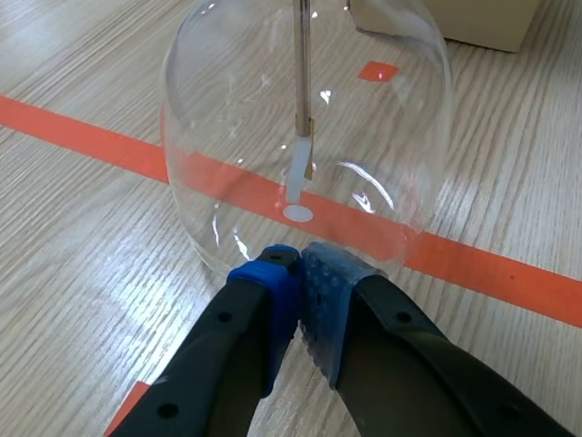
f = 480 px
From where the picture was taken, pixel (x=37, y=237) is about 7.7 inches away.
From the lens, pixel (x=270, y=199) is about 7.9 inches away.
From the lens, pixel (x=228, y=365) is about 3.5 inches away.
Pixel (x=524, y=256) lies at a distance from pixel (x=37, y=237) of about 7.7 inches.
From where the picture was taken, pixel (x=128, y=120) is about 9.7 inches away.
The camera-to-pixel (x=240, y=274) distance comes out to 4.8 inches.
